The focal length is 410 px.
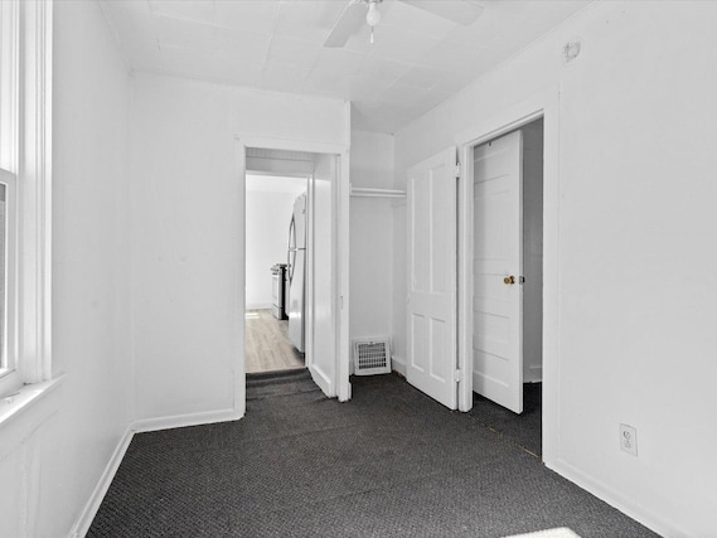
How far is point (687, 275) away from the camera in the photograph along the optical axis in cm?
164

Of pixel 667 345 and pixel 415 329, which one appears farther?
pixel 415 329

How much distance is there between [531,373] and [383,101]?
8.84 feet

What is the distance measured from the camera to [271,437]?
260 centimetres

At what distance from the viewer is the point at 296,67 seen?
8.73 ft

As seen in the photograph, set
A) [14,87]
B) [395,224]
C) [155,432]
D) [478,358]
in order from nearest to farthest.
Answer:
1. [14,87]
2. [155,432]
3. [478,358]
4. [395,224]

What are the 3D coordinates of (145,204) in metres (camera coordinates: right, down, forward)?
(-1.43, -0.43, 2.73)

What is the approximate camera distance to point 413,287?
357cm

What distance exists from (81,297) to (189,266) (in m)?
1.14

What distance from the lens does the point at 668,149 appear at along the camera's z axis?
170 cm

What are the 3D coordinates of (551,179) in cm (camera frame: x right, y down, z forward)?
(105, -49, 224)

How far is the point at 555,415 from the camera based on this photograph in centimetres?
224

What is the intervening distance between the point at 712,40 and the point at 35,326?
2.61 metres

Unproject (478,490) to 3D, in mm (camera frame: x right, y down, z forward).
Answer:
(582, 1080, 2003)

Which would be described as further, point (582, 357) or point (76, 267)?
point (582, 357)

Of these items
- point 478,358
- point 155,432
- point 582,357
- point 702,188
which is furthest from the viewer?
point 478,358

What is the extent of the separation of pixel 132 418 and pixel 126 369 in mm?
363

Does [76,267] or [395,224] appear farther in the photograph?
[395,224]

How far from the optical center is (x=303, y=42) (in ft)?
7.70

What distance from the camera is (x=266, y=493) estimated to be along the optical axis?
198 cm

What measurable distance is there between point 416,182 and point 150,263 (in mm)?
2165

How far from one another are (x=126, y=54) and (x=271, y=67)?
2.84ft

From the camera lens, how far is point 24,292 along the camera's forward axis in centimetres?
130
